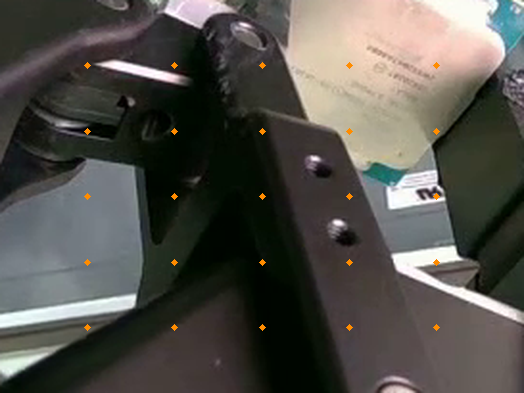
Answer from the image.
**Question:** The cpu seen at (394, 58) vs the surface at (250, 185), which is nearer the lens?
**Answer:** The surface at (250, 185) is in front.

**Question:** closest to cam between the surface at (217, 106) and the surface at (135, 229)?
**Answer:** The surface at (217, 106) is closer to the camera.

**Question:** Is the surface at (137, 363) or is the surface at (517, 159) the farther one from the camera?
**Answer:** The surface at (517, 159) is deeper.

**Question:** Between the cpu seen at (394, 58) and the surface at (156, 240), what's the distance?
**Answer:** Just about 2.4 in.

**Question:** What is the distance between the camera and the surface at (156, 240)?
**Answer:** That's 4.3 in.

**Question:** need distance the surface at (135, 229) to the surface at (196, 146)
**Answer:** Roughly 7.4 in in a straight line.

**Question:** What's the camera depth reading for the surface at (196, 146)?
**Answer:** I'd estimate 4.3 in.

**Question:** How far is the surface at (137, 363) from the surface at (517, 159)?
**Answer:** About 3.3 in.

